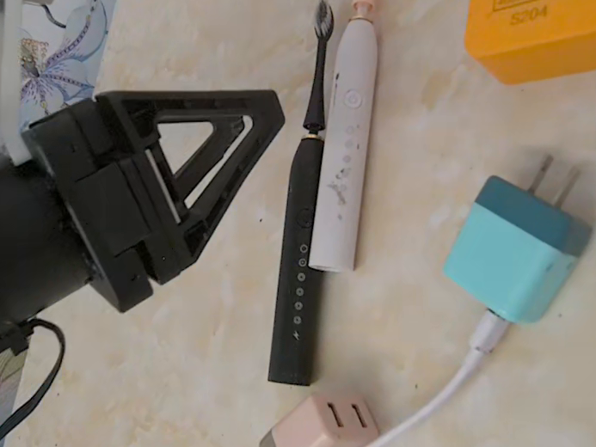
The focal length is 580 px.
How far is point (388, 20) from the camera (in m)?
0.329
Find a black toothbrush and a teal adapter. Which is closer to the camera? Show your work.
Black toothbrush: pixel (301, 282), depth: about 32.1 cm
Teal adapter: pixel (519, 246), depth: about 22.1 cm
Comparison: 22.1 < 32.1
Closer: teal adapter
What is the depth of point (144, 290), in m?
0.201
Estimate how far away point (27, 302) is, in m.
0.197
